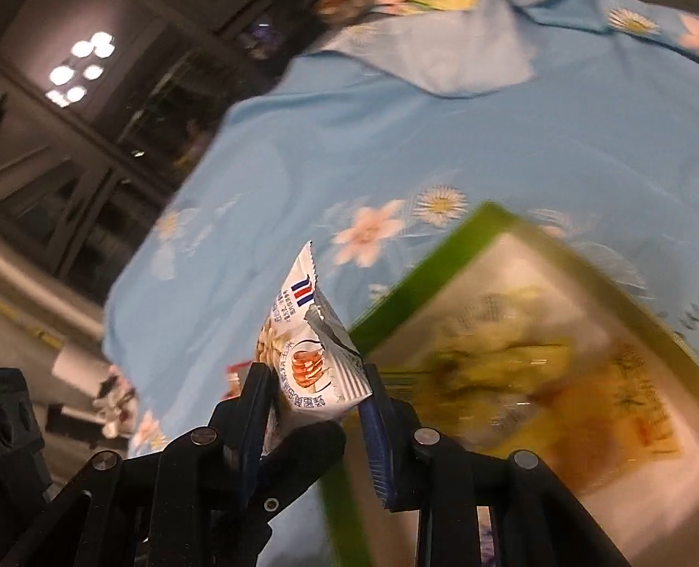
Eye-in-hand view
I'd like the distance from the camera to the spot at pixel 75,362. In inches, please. 37.7 inches
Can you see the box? yes
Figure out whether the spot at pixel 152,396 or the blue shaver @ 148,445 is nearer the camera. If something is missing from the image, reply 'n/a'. n/a
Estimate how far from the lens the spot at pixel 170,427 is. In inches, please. 19.5 inches
